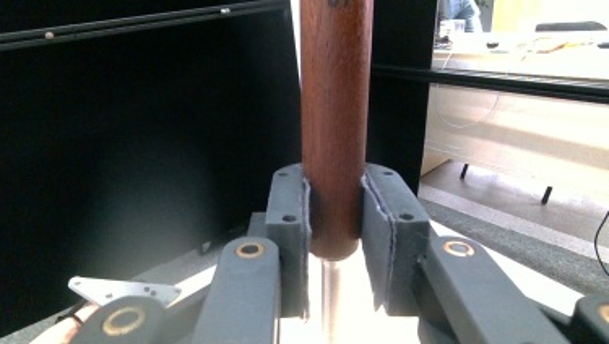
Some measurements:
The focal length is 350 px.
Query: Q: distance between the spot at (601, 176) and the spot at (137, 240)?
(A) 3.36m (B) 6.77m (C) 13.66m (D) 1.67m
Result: (D)
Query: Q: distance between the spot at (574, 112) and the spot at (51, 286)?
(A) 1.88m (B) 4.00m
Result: (A)
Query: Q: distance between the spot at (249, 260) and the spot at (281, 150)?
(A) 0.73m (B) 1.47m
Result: (B)
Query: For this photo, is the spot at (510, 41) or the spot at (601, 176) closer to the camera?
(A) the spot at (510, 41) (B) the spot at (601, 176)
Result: (B)
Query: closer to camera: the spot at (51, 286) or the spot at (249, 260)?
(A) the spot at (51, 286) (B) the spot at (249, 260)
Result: (B)
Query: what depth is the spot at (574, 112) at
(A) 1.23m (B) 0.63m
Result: (A)
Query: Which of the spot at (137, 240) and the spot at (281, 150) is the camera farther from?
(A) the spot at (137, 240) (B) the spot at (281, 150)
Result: (B)
